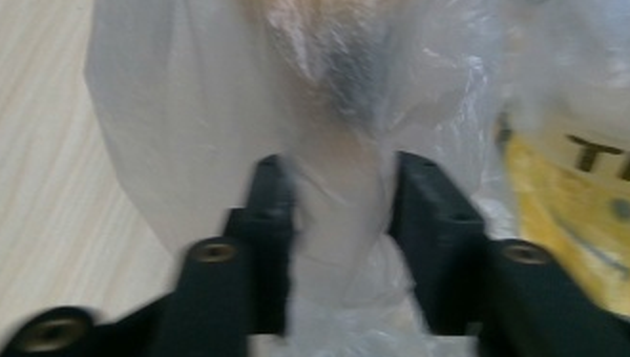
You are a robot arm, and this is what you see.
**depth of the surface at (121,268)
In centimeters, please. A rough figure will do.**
I'd say 22 centimeters.

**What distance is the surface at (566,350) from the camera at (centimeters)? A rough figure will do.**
Roughly 5 centimeters from the viewpoint.

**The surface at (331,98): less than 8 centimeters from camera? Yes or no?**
no

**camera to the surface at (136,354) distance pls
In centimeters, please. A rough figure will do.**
Depth: 6 centimeters.

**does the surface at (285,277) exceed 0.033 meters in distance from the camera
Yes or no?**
yes

